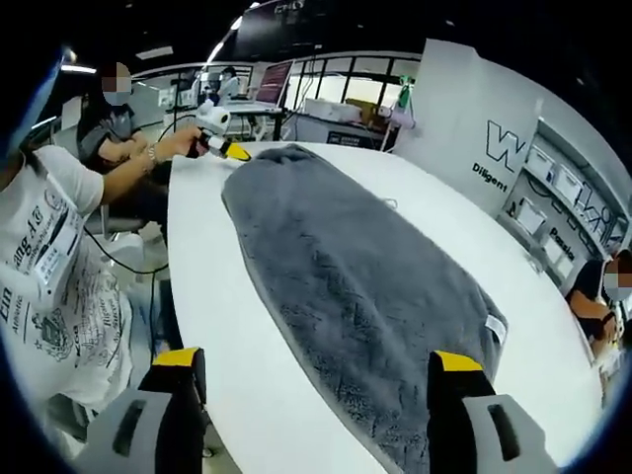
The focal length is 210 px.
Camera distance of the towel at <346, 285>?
The camera is 233 millimetres from the towel at <346, 285>.

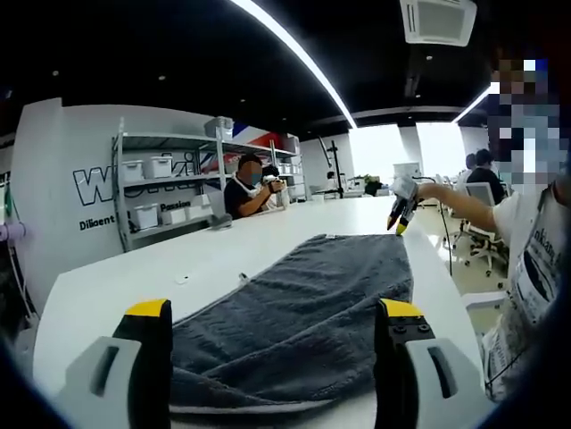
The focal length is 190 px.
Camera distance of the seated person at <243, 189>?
The camera is 1589 millimetres from the seated person at <243, 189>.

